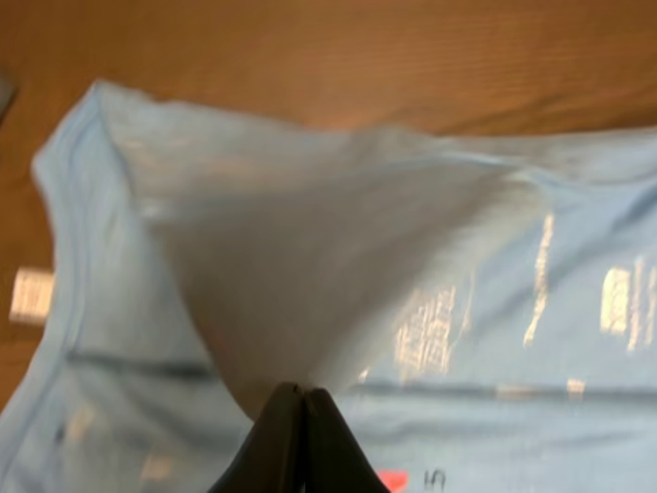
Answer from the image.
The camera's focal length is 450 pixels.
(1) What's the z-distance of the fabric at column 318, row 260 from the camera?
Solution: Roughly 28.1 cm.
(2) What's the z-distance of pixel column 585, row 471 from the camera?
Solution: Roughly 31.4 cm.
(3) What's the z-distance of the white neck tag at column 29, row 296 from the camera?
Solution: Roughly 26.6 cm.
(4) What's the z-distance of pixel column 222, row 292 from the camera?
Solution: Roughly 27.8 cm.
(5) What's the z-distance of pixel column 356, row 86 from the camera?
Solution: Roughly 28.9 cm.
(6) What's the z-distance of pixel column 591, row 303 from the camera?
Solution: Roughly 31.2 cm.
(7) Pixel column 591, row 303 to the fabric at column 318, row 260, how far?
Solution: The distance is about 19.2 cm.
(8) Give me the range from the camera to pixel column 39, row 453.
Solution: 26.8 cm or so.
